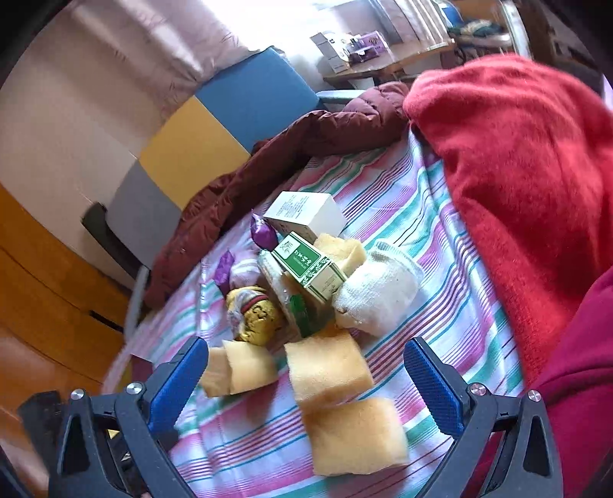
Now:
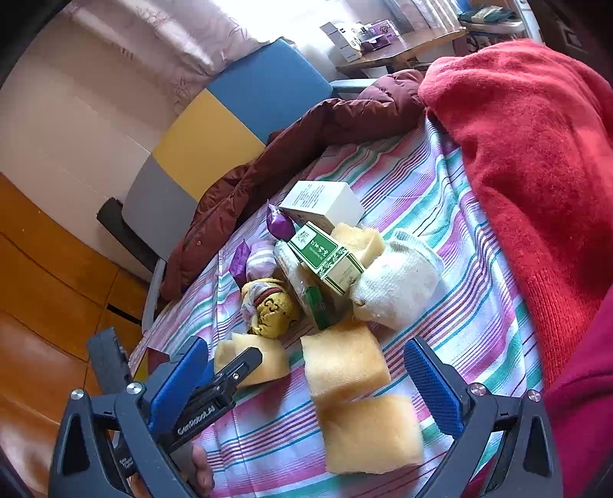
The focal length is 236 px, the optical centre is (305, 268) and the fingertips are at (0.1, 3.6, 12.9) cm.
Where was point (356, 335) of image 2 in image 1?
[339, 342]
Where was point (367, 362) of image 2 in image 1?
[350, 367]
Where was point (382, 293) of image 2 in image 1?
[363, 301]
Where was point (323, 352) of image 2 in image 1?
[308, 358]
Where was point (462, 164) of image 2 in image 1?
[443, 176]
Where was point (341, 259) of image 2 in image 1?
[324, 268]
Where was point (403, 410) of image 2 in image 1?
[387, 412]
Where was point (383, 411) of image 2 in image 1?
[367, 414]
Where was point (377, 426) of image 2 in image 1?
[362, 429]
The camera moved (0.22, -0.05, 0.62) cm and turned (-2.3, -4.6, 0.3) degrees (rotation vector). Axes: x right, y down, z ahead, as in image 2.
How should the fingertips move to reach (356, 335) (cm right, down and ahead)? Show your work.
In image 1: (339, 342)
Lens distortion: small
With the camera's turn undone = (339, 342) rotated by (2.3, 4.6, -0.3) degrees = (358, 333)
Disparity in x = 358 - 356 = 2 px, too small to triangulate
Depth by eye ~ 16.7 cm
Right of the camera ~ 3.8 cm
Down from the camera ~ 5.0 cm
Offset = (right, down, depth) - fingertips = (3.8, 5.0, 16.7) - (0.1, 3.6, 12.9) = (3.7, 1.4, 3.8) cm
Would the fingertips close on that exact spot? no
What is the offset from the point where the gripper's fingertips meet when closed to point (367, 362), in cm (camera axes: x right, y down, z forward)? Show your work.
In image 1: (350, 367)
Lens distortion: small
With the camera's turn undone = (350, 367) rotated by (2.3, 4.6, -0.3) degrees = (370, 357)
Disparity in y = 357 - 362 = -5 px, too small to triangulate
Depth by eye ~ 14.2 cm
Right of the camera ~ 4.1 cm
Down from the camera ~ 6.2 cm
Offset = (right, down, depth) - fingertips = (4.1, 6.2, 14.2) - (0.1, 3.6, 12.9) = (4.0, 2.6, 1.3) cm
Would the fingertips close on that exact spot? no
